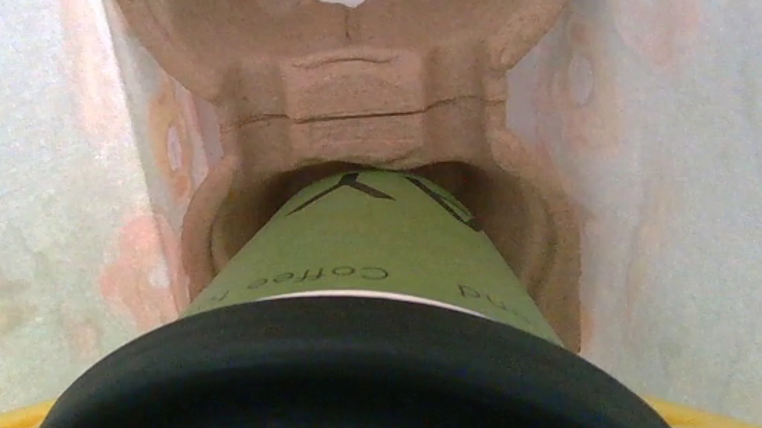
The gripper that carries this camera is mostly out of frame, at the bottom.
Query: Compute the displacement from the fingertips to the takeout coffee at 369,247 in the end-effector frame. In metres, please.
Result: Right 0.004 metres, up 0.029 metres, forward 0.008 metres.
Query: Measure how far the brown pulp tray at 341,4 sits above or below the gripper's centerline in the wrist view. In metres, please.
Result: Up 0.057 metres.
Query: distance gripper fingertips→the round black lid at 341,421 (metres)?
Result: 0.039 metres.
